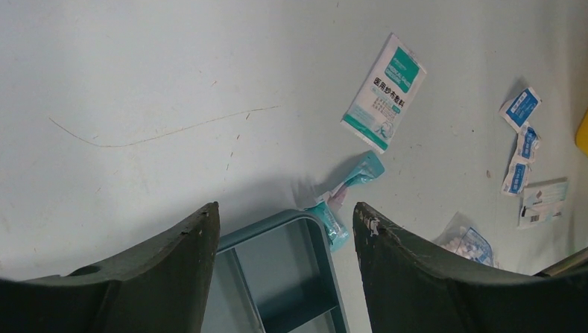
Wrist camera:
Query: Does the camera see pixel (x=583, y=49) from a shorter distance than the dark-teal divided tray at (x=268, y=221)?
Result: Nope.
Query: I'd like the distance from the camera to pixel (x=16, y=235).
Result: About 219 mm from the camera.
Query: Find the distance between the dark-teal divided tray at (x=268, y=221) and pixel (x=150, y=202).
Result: Close to 97 mm.
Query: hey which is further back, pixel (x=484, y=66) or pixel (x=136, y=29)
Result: Pixel (x=484, y=66) is the more distant one.
